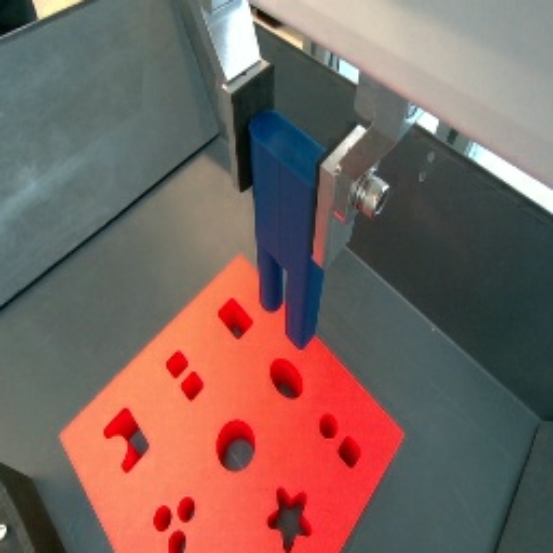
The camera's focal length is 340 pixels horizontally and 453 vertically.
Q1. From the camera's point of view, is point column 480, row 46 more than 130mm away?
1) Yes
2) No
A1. 2

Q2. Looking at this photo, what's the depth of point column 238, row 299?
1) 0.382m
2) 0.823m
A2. 1

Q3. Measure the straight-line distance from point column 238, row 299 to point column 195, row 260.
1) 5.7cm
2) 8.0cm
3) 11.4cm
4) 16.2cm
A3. 3

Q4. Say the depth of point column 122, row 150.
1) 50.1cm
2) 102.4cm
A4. 1

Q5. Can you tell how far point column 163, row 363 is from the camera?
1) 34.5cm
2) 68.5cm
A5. 1

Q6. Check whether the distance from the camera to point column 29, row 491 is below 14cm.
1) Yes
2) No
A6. 2

